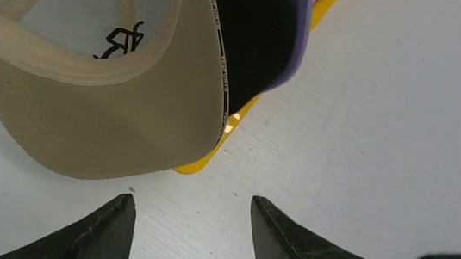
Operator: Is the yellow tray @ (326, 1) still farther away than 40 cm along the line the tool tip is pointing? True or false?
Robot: false
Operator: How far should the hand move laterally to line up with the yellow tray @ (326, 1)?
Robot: 10.6 cm to the right
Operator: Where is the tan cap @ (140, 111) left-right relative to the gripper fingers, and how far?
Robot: 4.3 cm to the left
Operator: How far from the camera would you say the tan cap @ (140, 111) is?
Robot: approx. 25.2 cm
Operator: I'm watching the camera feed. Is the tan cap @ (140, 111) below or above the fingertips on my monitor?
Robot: above
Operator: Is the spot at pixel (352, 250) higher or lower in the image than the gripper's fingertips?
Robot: lower
